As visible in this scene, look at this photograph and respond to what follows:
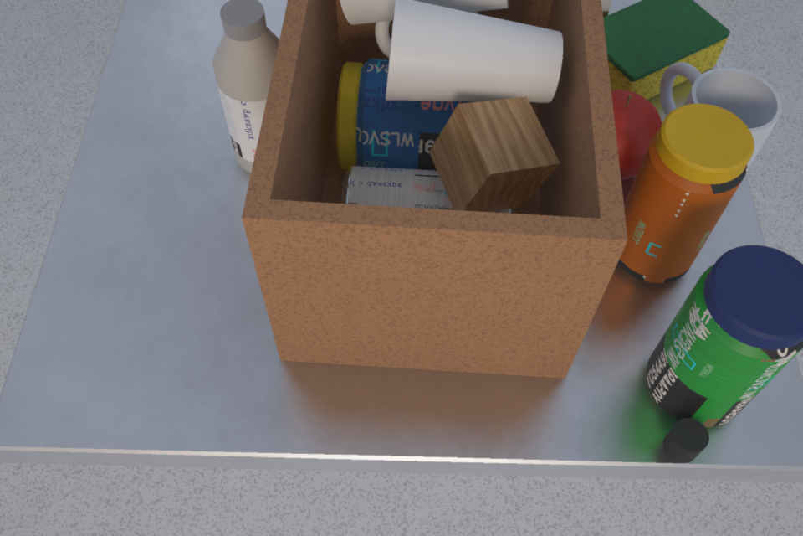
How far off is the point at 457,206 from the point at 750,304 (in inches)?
7.38

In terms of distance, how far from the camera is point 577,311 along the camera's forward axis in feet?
1.537

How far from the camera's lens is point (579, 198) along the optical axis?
471 millimetres

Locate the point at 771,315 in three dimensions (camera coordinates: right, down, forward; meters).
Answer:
(0.202, 0.026, 0.428)

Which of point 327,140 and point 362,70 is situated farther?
point 327,140

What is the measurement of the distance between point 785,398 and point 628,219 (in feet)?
0.533

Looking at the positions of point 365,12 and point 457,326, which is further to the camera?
point 365,12

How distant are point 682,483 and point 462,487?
346 mm

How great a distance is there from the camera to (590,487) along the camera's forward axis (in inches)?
48.19

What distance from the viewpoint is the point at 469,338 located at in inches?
19.93

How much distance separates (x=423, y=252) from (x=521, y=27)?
182 mm

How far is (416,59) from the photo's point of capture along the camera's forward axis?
0.494 m

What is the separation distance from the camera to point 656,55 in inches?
26.07

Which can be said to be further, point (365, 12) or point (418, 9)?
point (365, 12)

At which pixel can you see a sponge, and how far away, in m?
(660, 43), 0.671 m

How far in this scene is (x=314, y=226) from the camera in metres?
0.411

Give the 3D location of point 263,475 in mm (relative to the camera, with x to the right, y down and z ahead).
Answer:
(-215, 324, 1228)

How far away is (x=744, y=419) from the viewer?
20.96 inches
